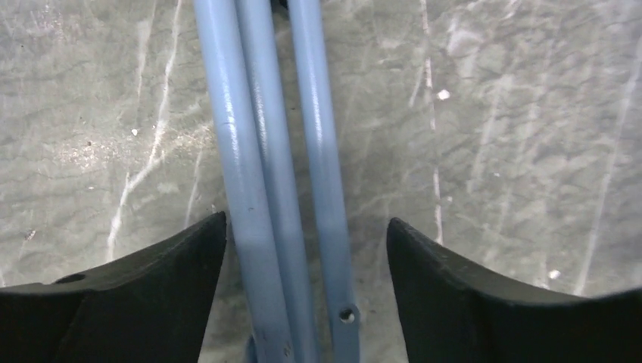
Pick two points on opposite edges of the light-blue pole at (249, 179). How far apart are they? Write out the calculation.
Actual size ≈ 1.3 cm
Edges: (225, 184), (263, 177)
Size in pixels = √((263 − 225)² + (184 − 177)²) = 39 px
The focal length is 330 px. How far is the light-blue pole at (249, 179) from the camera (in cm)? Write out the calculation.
Distance from the camera = focal length × actual size ÷ size in pixels = 330 × 1.3 ÷ 39 = 11.0 cm
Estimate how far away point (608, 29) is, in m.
0.219
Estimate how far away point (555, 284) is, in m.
0.216
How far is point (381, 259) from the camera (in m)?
0.184
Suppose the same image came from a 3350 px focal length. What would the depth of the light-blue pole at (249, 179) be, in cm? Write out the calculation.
Distance from the camera = focal length × actual size ÷ size in pixels = 3350 × 1.3 ÷ 39 = 111.7 cm
